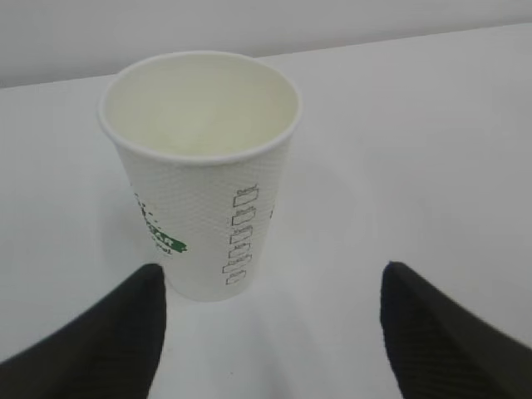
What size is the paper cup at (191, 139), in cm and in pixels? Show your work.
Physical size ≈ 10.2 cm
Opposite edges: (160, 249), (217, 53)
Size in the image = √((217 − 160)² + (249 − 53)²) = 204 px
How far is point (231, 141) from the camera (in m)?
0.23
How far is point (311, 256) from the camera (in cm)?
26.4
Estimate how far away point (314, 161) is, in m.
0.33
